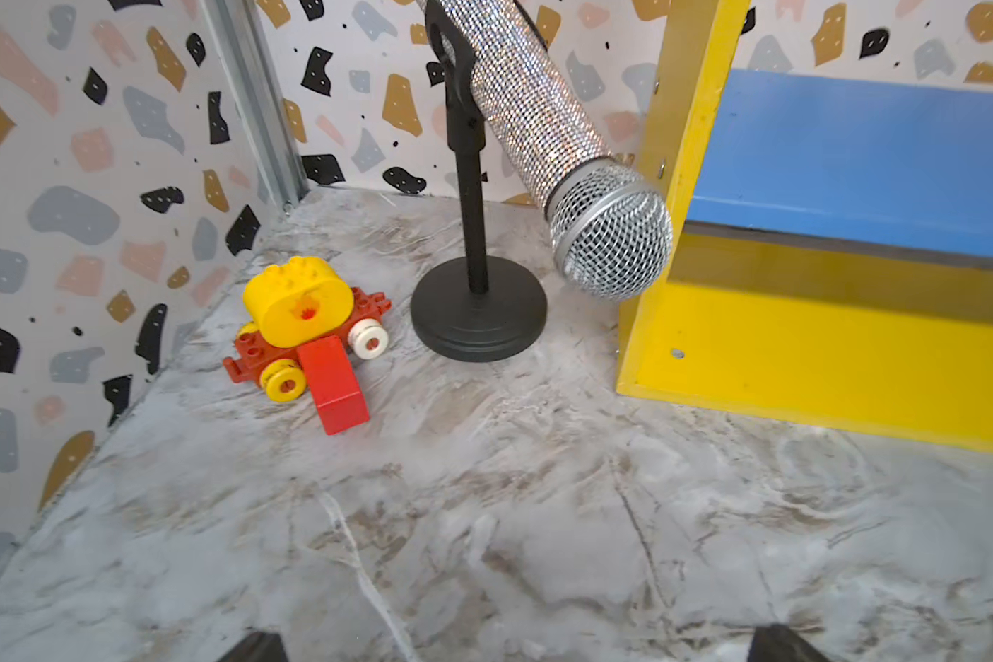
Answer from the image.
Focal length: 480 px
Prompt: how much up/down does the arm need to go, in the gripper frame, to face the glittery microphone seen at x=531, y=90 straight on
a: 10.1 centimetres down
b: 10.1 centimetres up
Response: b: 10.1 centimetres up

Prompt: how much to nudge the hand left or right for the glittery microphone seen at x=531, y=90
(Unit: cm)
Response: 0.5 centimetres right

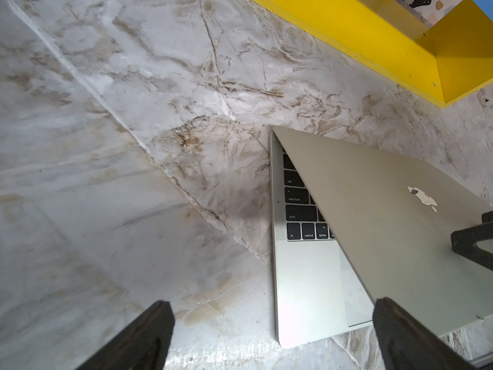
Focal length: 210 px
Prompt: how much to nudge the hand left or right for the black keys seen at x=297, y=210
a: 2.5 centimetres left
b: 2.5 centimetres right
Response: b: 2.5 centimetres right

